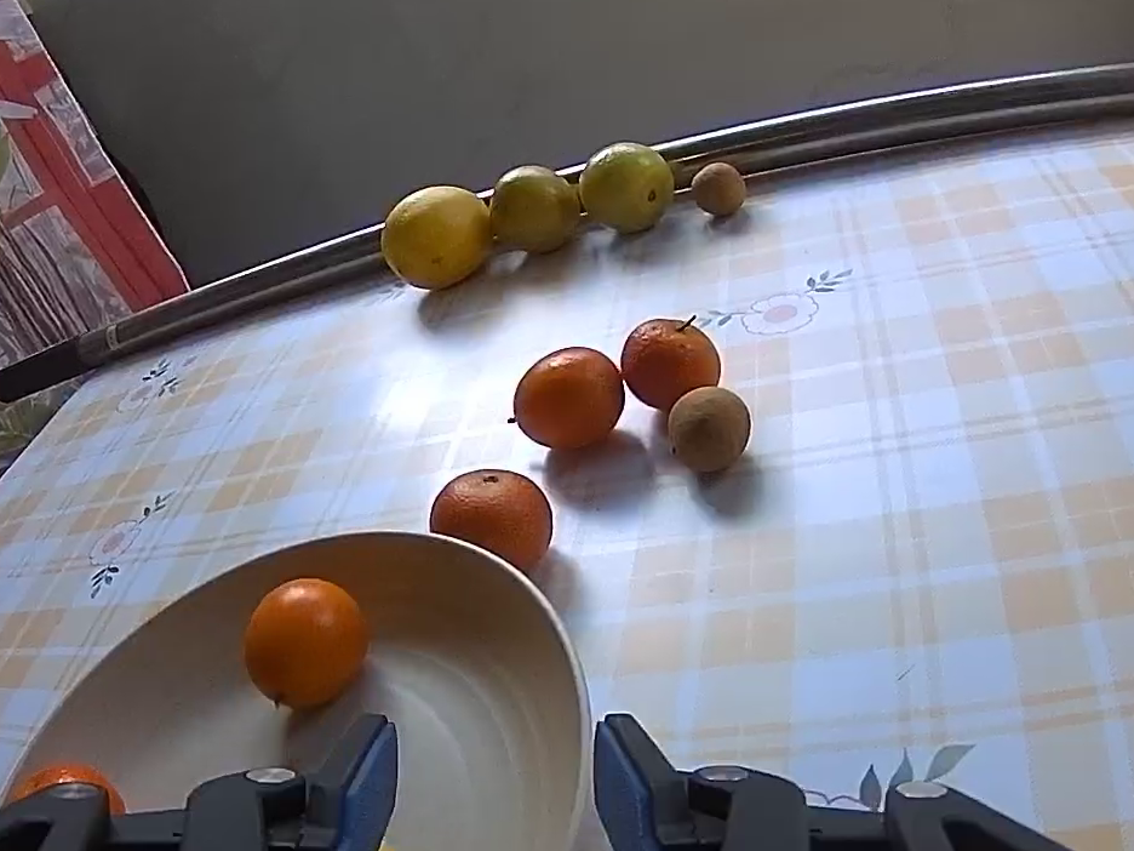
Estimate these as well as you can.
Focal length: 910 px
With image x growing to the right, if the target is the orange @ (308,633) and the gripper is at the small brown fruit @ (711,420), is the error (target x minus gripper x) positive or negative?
negative
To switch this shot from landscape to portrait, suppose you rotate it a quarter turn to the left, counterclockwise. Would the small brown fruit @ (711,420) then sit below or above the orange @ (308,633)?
above
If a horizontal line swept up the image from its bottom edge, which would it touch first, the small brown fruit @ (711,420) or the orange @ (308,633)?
the orange
